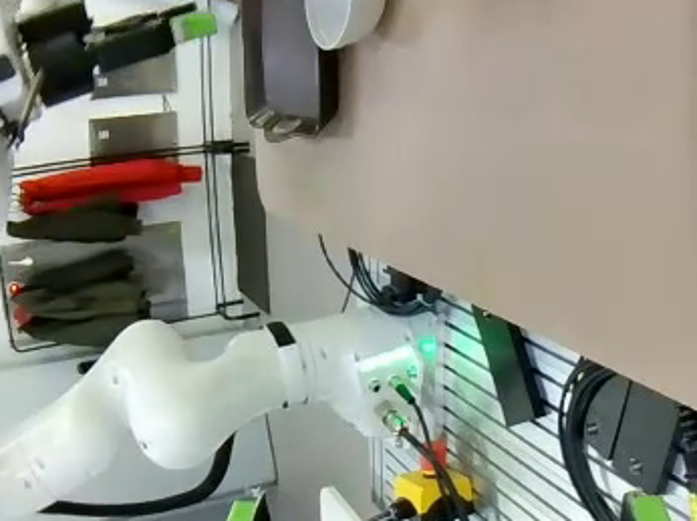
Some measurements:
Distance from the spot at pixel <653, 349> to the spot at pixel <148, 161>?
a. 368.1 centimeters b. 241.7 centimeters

a

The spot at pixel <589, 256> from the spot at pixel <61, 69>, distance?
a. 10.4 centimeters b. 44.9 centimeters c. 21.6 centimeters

b

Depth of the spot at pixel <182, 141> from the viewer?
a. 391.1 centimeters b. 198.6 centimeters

a

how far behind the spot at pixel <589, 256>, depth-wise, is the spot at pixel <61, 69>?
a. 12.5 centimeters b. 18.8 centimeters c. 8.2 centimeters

a

